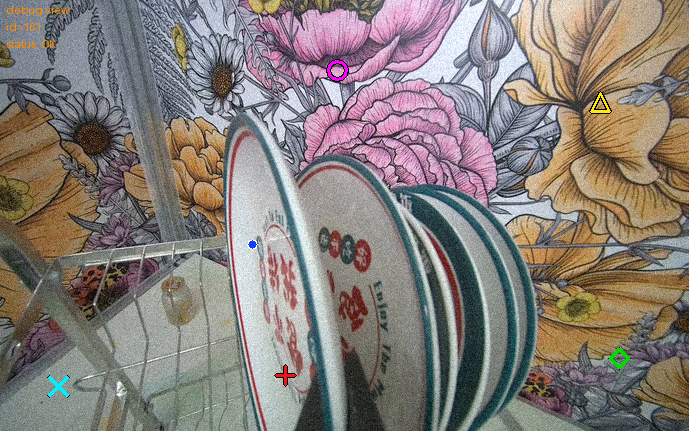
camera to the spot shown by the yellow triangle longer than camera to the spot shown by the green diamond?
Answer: No.
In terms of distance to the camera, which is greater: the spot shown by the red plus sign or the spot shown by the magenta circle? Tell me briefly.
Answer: It's the spot shown by the magenta circle.
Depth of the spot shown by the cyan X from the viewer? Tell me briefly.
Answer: 38.7 cm.
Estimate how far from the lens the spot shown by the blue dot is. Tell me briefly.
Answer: 19.4 cm, roughly.
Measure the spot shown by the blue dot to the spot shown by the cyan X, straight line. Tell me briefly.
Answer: About 48.5 cm.
